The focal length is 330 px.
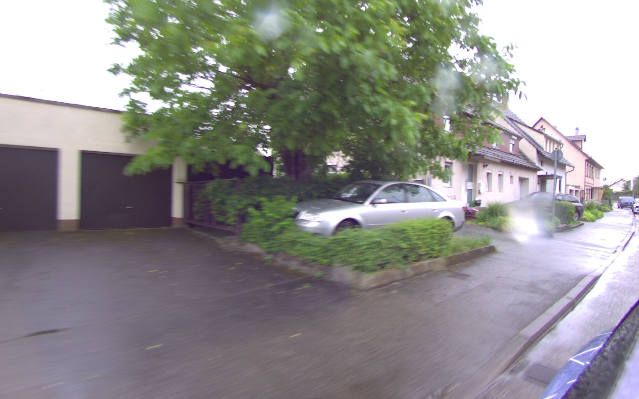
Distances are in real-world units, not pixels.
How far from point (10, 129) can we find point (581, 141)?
5030 centimetres

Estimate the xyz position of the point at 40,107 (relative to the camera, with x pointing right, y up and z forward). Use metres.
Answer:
(-7.14, 2.20, 8.57)

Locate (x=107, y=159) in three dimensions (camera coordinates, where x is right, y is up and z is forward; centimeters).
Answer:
(-604, 101, 961)

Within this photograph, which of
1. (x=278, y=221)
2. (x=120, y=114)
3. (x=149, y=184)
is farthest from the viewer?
(x=149, y=184)

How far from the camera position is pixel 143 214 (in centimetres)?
1018

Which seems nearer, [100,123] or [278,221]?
[278,221]

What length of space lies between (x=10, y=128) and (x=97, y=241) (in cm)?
370

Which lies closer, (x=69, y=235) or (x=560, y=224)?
(x=69, y=235)

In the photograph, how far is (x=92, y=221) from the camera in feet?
31.0

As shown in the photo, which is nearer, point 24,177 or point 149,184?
point 24,177

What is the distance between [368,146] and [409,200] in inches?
59.1

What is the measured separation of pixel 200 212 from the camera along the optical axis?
921cm

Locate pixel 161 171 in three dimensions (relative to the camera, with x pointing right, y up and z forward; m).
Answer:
(-4.87, 0.75, 10.47)

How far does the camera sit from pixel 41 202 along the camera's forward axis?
8741mm

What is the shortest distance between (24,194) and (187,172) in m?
4.09

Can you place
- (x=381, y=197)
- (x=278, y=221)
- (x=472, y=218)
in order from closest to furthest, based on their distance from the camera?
(x=278, y=221) < (x=381, y=197) < (x=472, y=218)

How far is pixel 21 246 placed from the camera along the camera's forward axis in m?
6.97

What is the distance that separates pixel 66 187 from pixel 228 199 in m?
4.98

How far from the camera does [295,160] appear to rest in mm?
8934

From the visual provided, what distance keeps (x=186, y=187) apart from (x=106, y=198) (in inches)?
86.1

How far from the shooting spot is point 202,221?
30.0 feet

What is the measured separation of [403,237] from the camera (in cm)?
543

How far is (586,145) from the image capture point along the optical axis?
3946 cm
